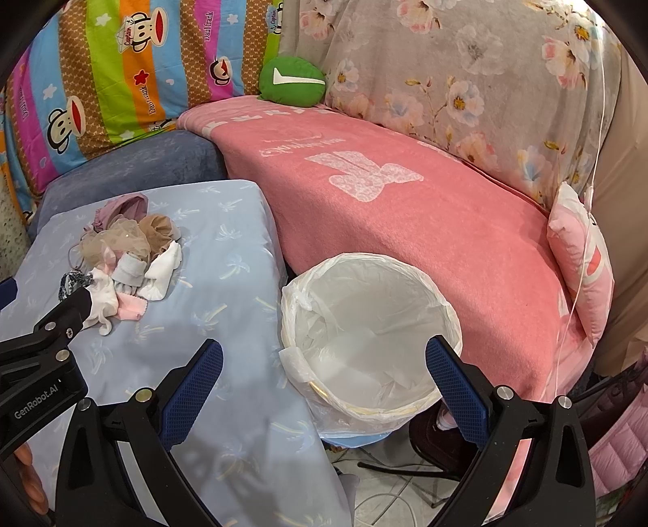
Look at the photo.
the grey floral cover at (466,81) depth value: 584 mm
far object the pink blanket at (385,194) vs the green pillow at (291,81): the green pillow
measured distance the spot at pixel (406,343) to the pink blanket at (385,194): 295 mm
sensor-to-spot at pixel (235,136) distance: 637 mm
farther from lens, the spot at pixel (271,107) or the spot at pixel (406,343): the spot at pixel (271,107)
